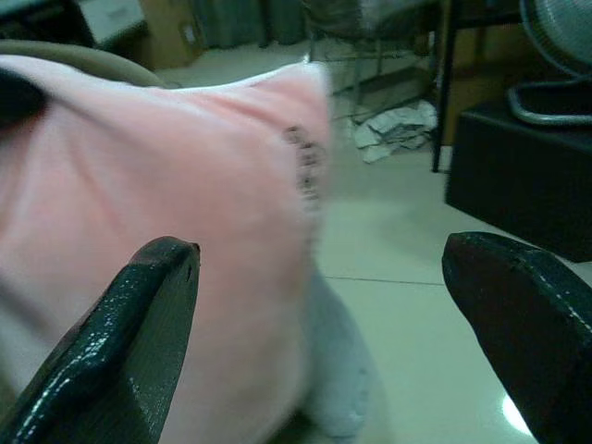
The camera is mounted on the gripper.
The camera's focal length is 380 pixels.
Of the two, the point at <348, 425> and the point at <174, 354>, which is closest to the camera? the point at <174, 354>
how far away is the point at <276, 144> from the camera in this shot
(in cm) 25.0 cm
how much further is the point at <376, 406> than the point at <147, 99> from the cam
(in cm) 54.2 cm
